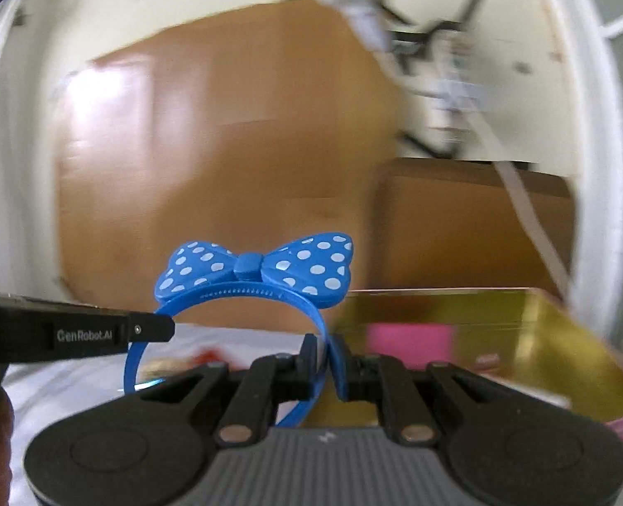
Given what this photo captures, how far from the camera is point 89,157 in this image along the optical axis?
507mm

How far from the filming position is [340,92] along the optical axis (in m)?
0.40

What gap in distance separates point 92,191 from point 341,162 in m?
0.51

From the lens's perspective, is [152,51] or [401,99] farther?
[152,51]

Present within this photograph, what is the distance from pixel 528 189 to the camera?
0.37 m

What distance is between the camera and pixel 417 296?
0.42m

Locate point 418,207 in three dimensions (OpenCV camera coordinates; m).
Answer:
(0.147, -0.064, 0.406)

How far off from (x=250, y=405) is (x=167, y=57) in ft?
1.96

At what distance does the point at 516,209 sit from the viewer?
37.6 centimetres

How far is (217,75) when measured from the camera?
42.4 cm

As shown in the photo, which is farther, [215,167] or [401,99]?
[215,167]

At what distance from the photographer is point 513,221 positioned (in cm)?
38.0

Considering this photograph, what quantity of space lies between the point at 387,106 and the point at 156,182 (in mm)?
393

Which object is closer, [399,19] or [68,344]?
[68,344]

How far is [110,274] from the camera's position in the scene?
547 mm

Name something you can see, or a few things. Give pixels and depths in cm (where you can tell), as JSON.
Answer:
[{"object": "flat blue bow", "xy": [258, 269], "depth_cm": 18.2}, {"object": "blurred wooden cabinet", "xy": [236, 151], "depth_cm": 44.0}, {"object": "gold box", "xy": [504, 336], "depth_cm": 37.7}, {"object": "blue plastic headband", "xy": [252, 292]}]

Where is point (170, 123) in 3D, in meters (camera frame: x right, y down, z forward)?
(-0.241, -0.223, 0.452)

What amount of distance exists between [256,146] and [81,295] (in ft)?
1.86
